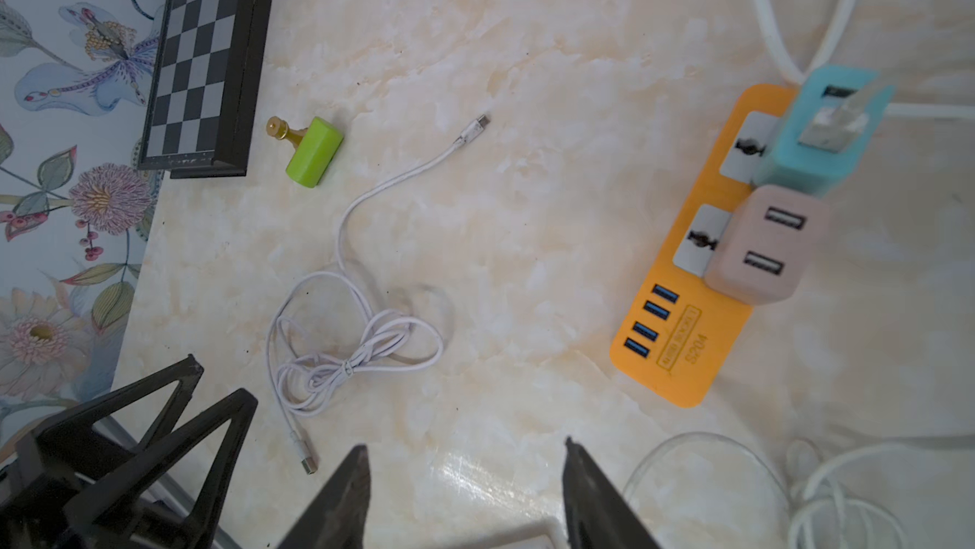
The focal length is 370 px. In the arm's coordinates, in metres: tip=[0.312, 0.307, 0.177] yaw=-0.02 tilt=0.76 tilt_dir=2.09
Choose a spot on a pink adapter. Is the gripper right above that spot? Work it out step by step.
Pink adapter: pixel (761, 246)
Where the gripper would land: (578, 384)
Gap right in the image ≈ 0.088 m
Gap up in the image ≈ 0.065 m
Image right, in the arm's axes = (cos(yaw), sin(yaw)) = (cos(-0.02), sin(-0.02)) = (1.000, -0.020)
Image up, in the arm's axes = (-sin(yaw), cos(yaw)) = (0.020, 1.000)
Move = gap right × image right + gap up × image up = 0.088 × (1.000, -0.020) + 0.065 × (0.020, 1.000) = (0.089, 0.063) m
Goal = tip + move = (0.312, 0.307) + (0.089, 0.063) = (0.401, 0.370) m
Length of the move = √(0.089² + 0.063²) = 0.109 m
Lined up (within 0.02 m)? 0.109 ≥ 0.02, so no
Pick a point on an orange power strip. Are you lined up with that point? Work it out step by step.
Orange power strip: pixel (687, 308)
Where the gripper would land: (578, 384)
Gap right in the image ≈ 0.063 m
Gap up in the image ≈ 0.044 m
Image right, in the arm's axes = (cos(yaw), sin(yaw)) = (cos(-0.02), sin(-0.02)) = (1.000, -0.020)
Image up, in the arm's axes = (-sin(yaw), cos(yaw)) = (0.020, 1.000)
Move = gap right × image right + gap up × image up = 0.063 × (1.000, -0.020) + 0.044 × (0.020, 1.000) = (0.064, 0.043) m
Goal = tip + move = (0.312, 0.307) + (0.064, 0.043) = (0.376, 0.350) m
Length of the move = √(0.064² + 0.043²) = 0.077 m
Lined up (within 0.02 m)? 0.077 ≥ 0.02, so no
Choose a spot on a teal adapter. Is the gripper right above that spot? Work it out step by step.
Teal adapter: pixel (802, 162)
Where the gripper would land: (578, 384)
Gap right in the image ≈ 0.104 m
Gap up in the image ≈ 0.095 m
Image right, in the arm's axes = (cos(yaw), sin(yaw)) = (cos(-0.02), sin(-0.02)) = (1.000, -0.020)
Image up, in the arm's axes = (-sin(yaw), cos(yaw)) = (0.020, 1.000)
Move = gap right × image right + gap up × image up = 0.104 × (1.000, -0.020) + 0.095 × (0.020, 1.000) = (0.106, 0.093) m
Goal = tip + move = (0.312, 0.307) + (0.106, 0.093) = (0.418, 0.400) m
Length of the move = √(0.106² + 0.093²) = 0.141 m
Lined up (within 0.02 m)? 0.141 ≥ 0.02, so no
